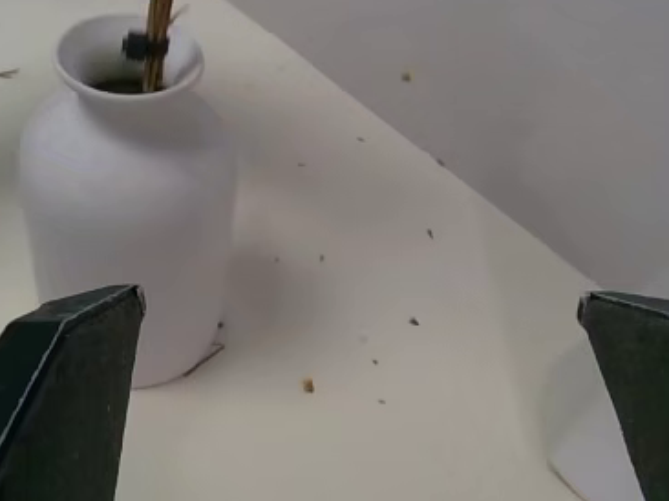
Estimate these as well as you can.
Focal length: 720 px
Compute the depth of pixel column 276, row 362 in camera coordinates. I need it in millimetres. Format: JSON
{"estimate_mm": 321}

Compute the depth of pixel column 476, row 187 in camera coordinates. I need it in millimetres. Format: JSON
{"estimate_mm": 447}

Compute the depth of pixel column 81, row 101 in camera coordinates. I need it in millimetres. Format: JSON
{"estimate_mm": 218}

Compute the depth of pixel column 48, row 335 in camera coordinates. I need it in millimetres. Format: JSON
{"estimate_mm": 74}

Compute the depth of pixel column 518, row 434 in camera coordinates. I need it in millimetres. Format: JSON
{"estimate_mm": 326}

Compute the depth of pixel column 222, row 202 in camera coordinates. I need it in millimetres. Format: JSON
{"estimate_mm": 243}

